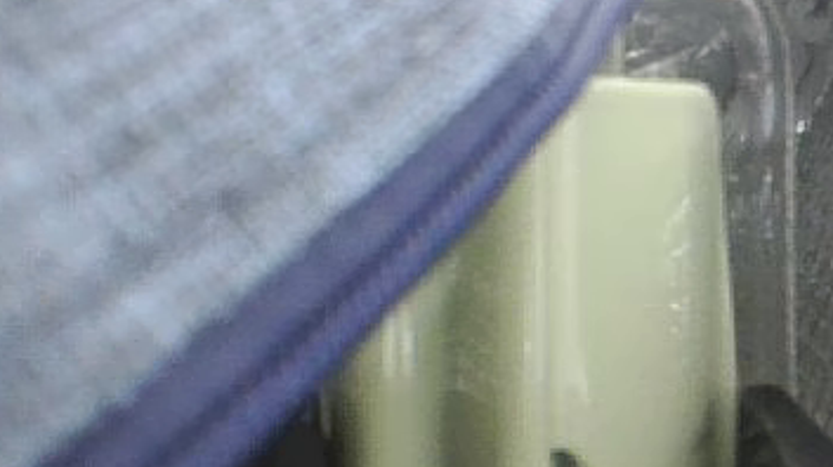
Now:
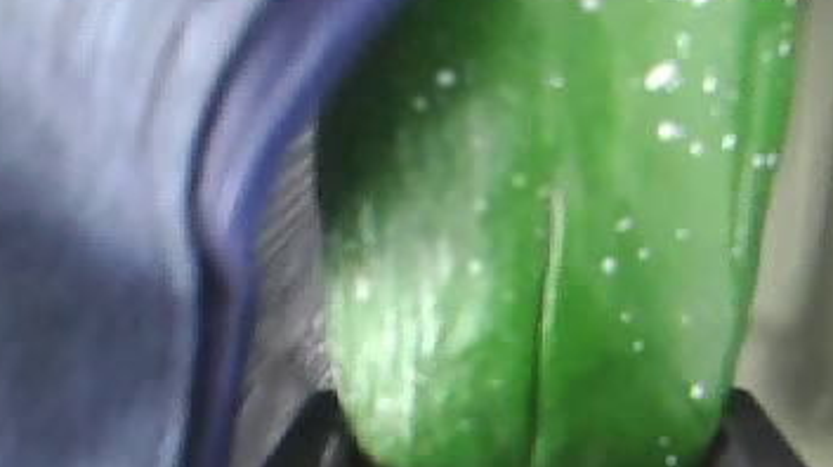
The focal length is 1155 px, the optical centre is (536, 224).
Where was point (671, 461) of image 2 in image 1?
moved
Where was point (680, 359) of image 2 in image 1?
moved
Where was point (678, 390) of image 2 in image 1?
moved
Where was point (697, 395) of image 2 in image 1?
moved
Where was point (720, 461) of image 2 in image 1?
on the gripper
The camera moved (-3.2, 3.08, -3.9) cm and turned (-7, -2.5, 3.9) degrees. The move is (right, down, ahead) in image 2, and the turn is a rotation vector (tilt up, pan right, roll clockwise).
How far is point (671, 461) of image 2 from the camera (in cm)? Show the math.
Same point in image 1: it moved, so can't triangulate
Depth ≈ 9.9 cm
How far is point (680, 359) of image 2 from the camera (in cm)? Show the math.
Same point in image 1: it moved, so can't triangulate
Depth ≈ 9.6 cm
